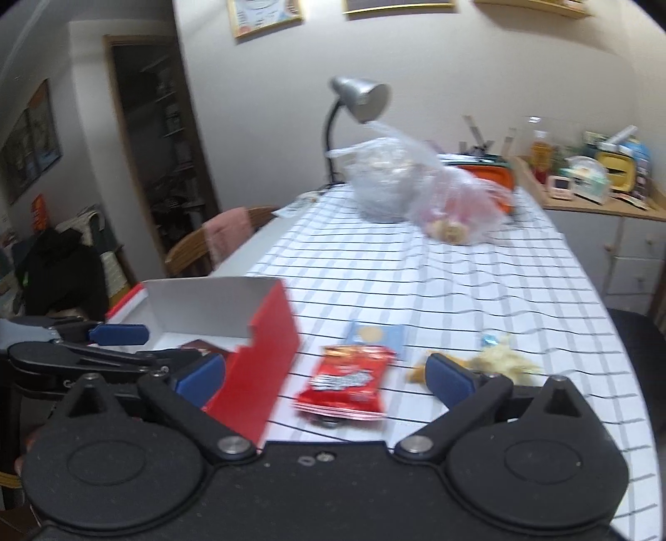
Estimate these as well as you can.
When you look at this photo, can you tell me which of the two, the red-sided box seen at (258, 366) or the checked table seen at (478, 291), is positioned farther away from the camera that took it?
the checked table
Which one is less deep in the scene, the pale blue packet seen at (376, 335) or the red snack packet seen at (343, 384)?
the red snack packet
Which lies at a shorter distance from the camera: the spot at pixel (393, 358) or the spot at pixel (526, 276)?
the spot at pixel (393, 358)
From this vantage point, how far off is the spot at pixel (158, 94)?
97.8 inches
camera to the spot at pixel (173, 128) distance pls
104.0 inches
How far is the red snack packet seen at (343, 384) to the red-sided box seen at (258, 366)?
3.7 inches
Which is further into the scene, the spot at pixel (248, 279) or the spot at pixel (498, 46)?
the spot at pixel (498, 46)
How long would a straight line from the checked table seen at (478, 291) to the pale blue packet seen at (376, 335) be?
7.7 inches
